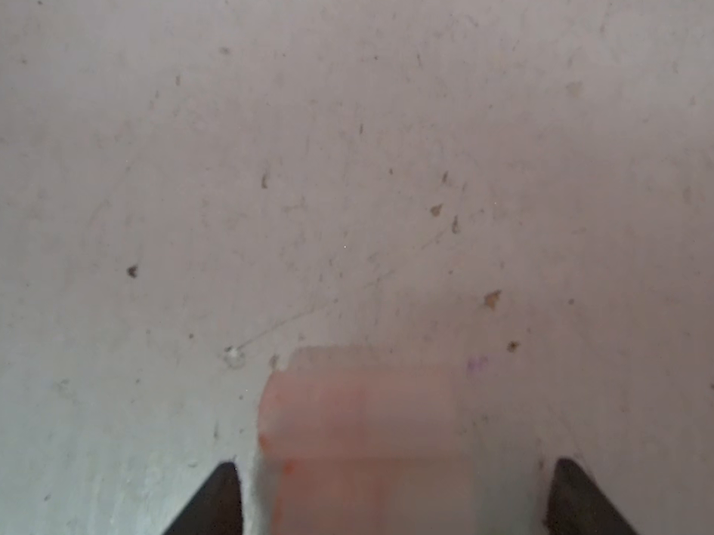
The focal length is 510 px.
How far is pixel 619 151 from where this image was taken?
99 millimetres

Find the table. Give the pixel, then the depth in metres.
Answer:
(709, 62), 0.096 metres

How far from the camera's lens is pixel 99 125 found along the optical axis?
11.7 cm

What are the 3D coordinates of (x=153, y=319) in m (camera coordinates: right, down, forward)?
(-0.044, 0.010, 0.115)

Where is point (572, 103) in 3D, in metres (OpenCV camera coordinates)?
(0.045, -0.032, 0.101)

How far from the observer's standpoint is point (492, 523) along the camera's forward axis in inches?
4.09

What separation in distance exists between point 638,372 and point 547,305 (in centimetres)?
2.1

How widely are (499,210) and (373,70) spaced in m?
0.039

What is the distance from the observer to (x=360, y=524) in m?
0.107

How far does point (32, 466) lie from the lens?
119mm

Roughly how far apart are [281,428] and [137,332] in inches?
1.45

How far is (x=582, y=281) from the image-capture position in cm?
10.1

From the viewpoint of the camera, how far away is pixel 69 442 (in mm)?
117

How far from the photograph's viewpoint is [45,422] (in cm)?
11.8

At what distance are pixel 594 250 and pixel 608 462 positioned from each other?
0.038m
